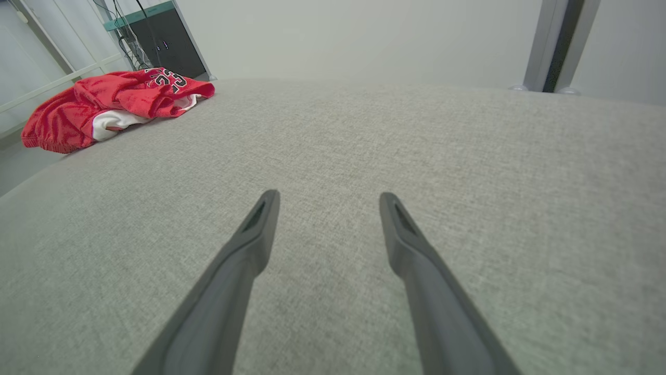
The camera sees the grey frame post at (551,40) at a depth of 396 mm.
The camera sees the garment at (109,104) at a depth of 312 mm.
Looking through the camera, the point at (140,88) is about 341 mm away.
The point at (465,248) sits 112 mm from the camera.
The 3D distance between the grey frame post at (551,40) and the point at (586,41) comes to 46 mm.
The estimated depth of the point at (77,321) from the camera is 121 mm.
